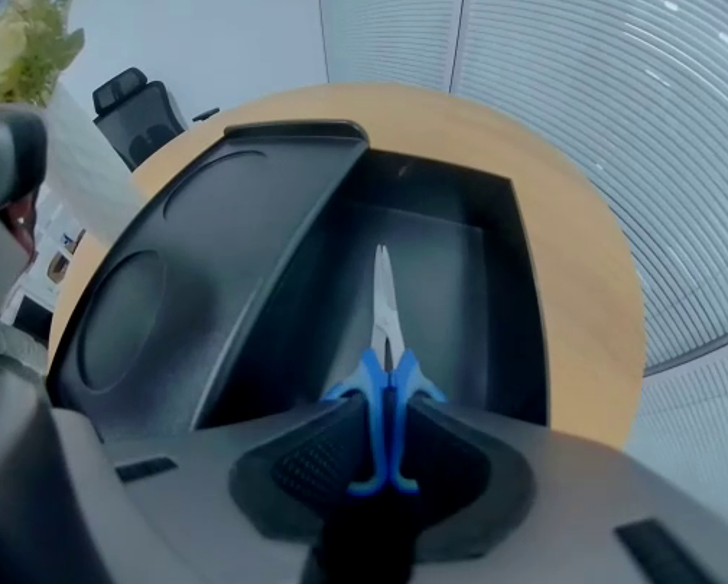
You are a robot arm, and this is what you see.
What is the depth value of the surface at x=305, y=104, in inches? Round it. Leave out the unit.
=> 17
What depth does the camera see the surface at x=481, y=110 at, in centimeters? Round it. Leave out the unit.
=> 45
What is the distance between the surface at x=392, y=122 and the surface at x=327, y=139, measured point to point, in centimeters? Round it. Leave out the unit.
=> 30
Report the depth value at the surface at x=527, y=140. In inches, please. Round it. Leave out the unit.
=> 14
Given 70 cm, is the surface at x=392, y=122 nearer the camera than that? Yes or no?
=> yes
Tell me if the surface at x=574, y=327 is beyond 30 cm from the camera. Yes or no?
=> no
